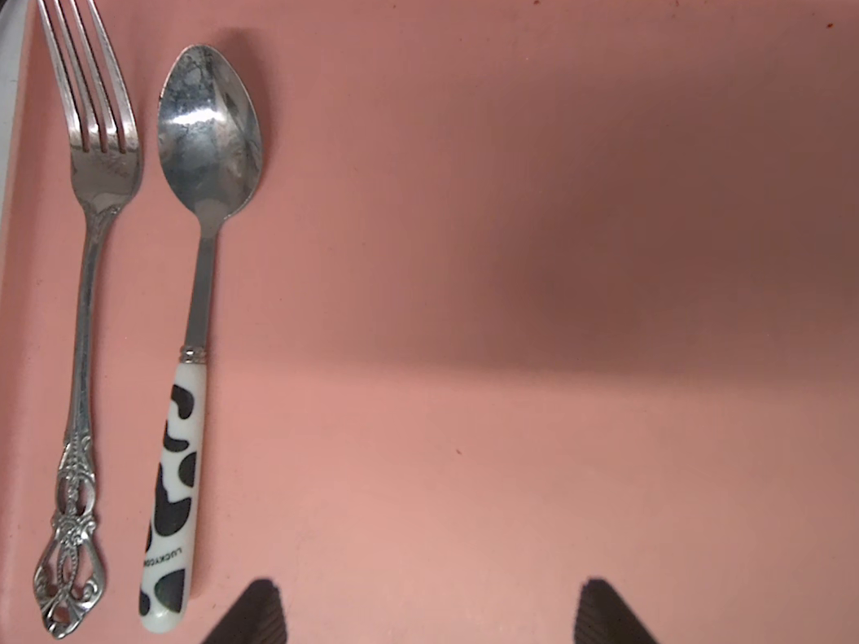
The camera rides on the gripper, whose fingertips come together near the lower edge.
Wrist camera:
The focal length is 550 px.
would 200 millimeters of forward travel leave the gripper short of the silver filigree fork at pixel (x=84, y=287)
no
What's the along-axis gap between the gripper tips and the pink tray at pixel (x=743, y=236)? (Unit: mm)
It's 119 millimeters.
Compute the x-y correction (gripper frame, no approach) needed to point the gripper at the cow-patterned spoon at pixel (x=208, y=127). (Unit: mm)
Move 76 millimeters to the left and 53 millimeters up.
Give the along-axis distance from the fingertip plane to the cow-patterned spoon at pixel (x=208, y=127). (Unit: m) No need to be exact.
Roughly 0.13 meters ahead of the tips.
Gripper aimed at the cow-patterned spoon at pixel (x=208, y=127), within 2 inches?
no
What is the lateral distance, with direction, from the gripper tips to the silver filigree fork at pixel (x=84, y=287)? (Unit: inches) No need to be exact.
Roughly 5 inches to the left.
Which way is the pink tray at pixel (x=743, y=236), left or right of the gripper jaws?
Confirmed: right.
